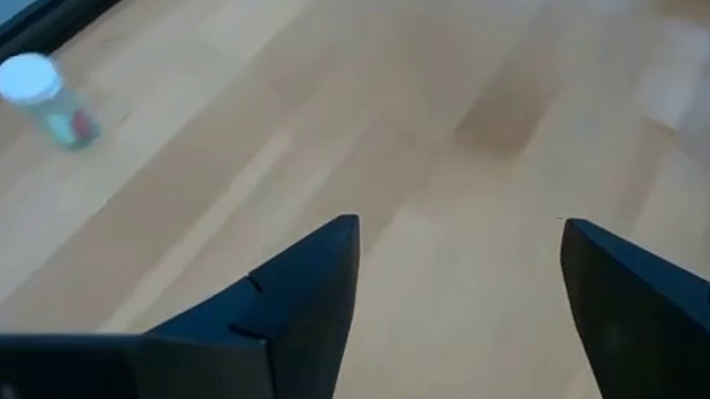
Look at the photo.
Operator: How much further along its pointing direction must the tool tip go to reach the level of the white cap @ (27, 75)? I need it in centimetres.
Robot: 15.2
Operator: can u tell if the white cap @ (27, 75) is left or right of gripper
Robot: left
